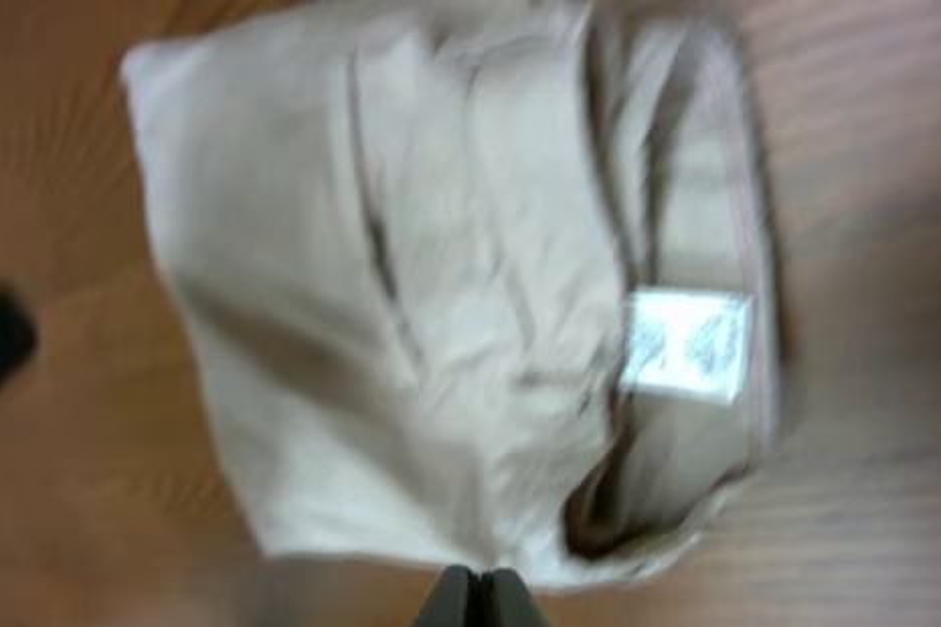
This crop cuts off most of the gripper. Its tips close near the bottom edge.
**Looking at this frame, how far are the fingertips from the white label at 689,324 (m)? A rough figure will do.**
roughly 0.17 m

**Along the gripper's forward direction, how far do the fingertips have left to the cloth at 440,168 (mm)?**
roughly 198 mm

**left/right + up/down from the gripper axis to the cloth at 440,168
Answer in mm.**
left 16 mm; up 32 mm

